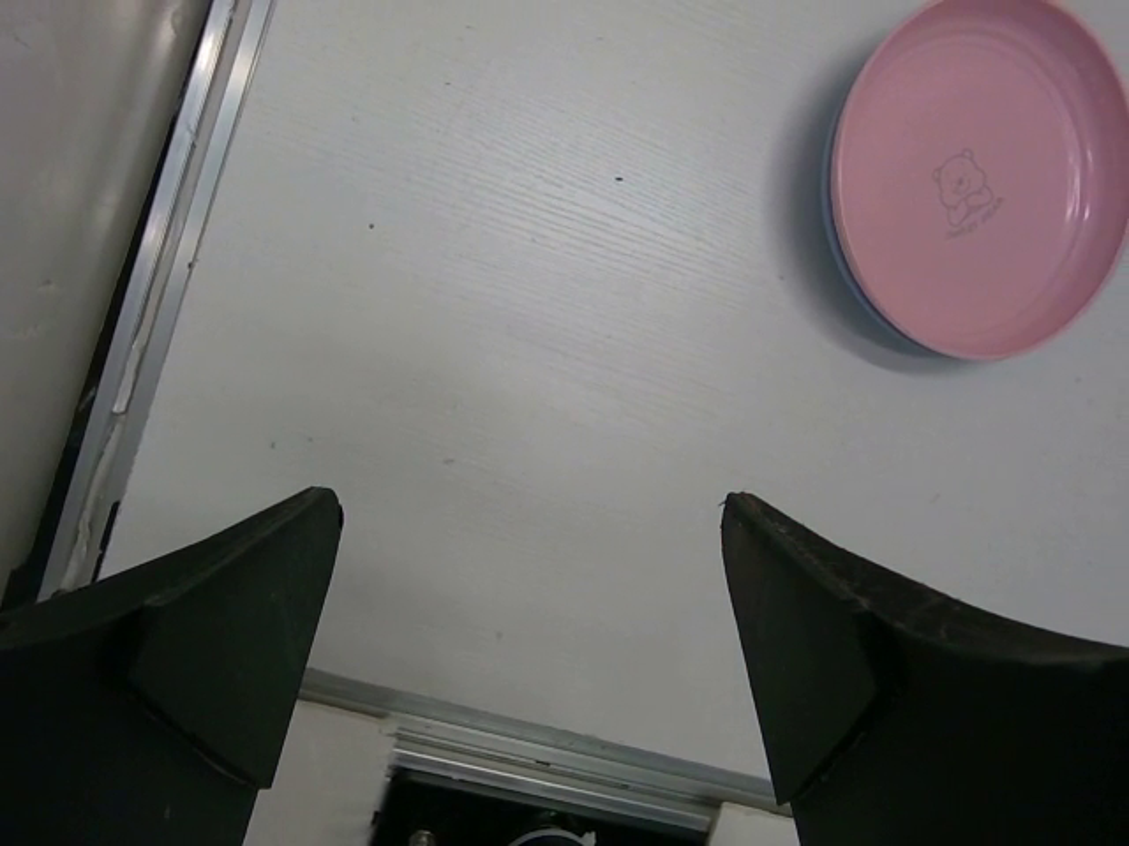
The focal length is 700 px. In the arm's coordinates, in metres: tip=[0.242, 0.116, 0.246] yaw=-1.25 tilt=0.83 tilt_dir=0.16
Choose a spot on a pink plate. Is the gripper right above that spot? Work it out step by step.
Pink plate: pixel (981, 154)
Spot straight below the gripper: (470, 430)
Offset right in the image ≈ 0.303 m
Offset up in the image ≈ 0.162 m
Image right, in the arm's axes = (cos(yaw), sin(yaw)) = (cos(-1.25), sin(-1.25)) = (0.315, -0.949)
Image up, in the arm's axes = (-sin(yaw), cos(yaw)) = (0.949, 0.315)
Move = offset right × image right + offset up × image up = 0.303 × (0.315, -0.949) + 0.162 × (0.949, 0.315) = (0.249, -0.237) m
Target = tip + move = (0.242, 0.116) + (0.249, -0.237) = (0.491, -0.121) m
Length of the move = √(0.249² + (-0.237)²) = 0.344 m
Lined up (within 0.02 m)? 0.344 ≥ 0.02, so no
